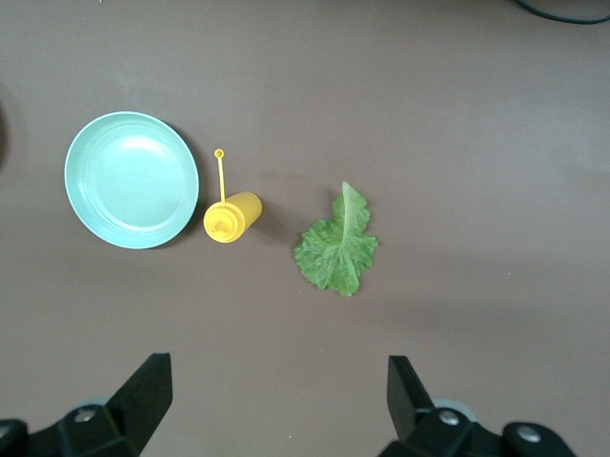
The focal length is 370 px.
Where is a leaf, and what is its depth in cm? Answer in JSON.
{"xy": [334, 254], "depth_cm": 55.0}
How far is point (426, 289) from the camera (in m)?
0.574
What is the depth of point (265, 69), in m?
0.522
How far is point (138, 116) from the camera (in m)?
0.517
